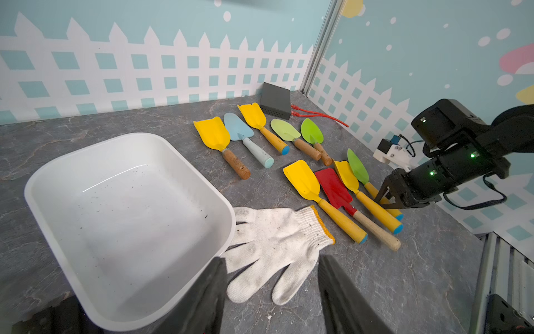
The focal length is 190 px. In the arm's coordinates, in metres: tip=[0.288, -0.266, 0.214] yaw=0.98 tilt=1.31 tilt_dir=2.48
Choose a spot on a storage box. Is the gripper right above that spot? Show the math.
Storage box: pixel (121, 220)
Going straight down, the gripper lands at: (230, 333)
Offset right in the picture: about -0.180 m
Offset up in the picture: about 0.115 m
Picture right, in the arm's axes = (cos(yaw), sin(yaw)) = (cos(0.98), sin(0.98)) = (0.557, 0.830)
Picture up, in the arm's axes = (-sin(yaw), cos(yaw)) = (-0.830, 0.557)
Move = offset right * picture right + offset up * picture up = -0.180 * (0.557, 0.830) + 0.115 * (-0.830, 0.557) = (-0.196, -0.085) m
New position = tip + move = (0.288, -0.266) + (-0.196, -0.085) = (0.092, -0.351) m
Length of the move = sqrt((-0.196)^2 + (-0.085)^2) = 0.214 m
Lined up (within 0.02 m)? 0.214 >= 0.02, so no
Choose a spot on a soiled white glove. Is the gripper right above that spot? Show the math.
Soiled white glove: pixel (274, 231)
Going straight down, the gripper lands at: (230, 333)
Offset right in the picture: about 0.057 m
Offset up in the picture: about 0.129 m
Picture right, in the arm's axes = (cos(yaw), sin(yaw)) = (cos(0.98), sin(0.98)) = (0.557, 0.830)
Picture up, in the arm's axes = (-sin(yaw), cos(yaw)) = (-0.830, 0.557)
Move = offset right * picture right + offset up * picture up = 0.057 * (0.557, 0.830) + 0.129 * (-0.830, 0.557) = (-0.075, 0.119) m
New position = tip + move = (0.288, -0.266) + (-0.075, 0.119) = (0.213, -0.147) m
Length of the move = sqrt((-0.075)^2 + 0.119^2) = 0.141 m
Lined up (within 0.02 m)? 0.141 >= 0.02, so no
